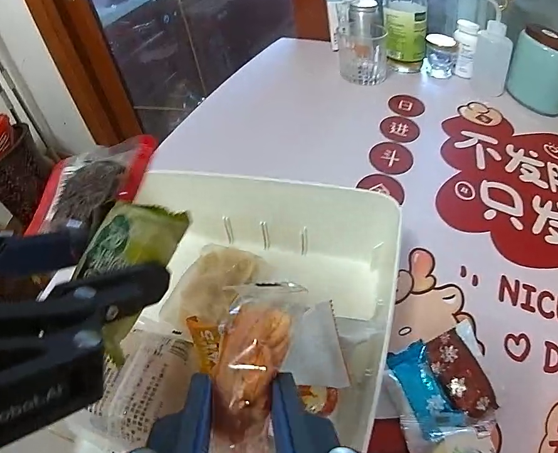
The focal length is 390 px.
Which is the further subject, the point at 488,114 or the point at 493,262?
the point at 488,114

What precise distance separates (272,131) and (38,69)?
3.503 feet

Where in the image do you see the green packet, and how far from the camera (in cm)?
(131, 235), 15.3 cm

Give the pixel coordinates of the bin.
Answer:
[389, 254]

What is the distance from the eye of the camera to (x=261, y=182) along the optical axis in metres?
0.324

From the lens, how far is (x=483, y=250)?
0.362 m

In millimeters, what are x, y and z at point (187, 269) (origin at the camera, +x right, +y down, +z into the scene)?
(-84, 38, 343)

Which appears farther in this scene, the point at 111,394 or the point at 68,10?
the point at 68,10

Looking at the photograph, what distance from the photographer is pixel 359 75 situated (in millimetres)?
578

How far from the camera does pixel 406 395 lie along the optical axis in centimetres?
25.8

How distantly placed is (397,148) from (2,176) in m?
1.198

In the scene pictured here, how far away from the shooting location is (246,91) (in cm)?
60.3

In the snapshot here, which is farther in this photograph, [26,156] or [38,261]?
[26,156]

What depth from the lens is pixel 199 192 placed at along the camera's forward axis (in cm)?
35.3

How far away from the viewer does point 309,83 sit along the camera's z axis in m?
0.600

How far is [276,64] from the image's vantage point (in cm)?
66.0

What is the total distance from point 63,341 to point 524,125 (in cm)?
64.4

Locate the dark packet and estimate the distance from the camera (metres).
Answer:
(89, 183), 0.186 metres

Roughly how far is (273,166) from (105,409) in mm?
333

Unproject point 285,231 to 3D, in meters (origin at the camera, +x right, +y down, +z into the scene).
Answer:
(0.006, 0.005, 0.361)

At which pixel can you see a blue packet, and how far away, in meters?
[420,386], 0.259 meters
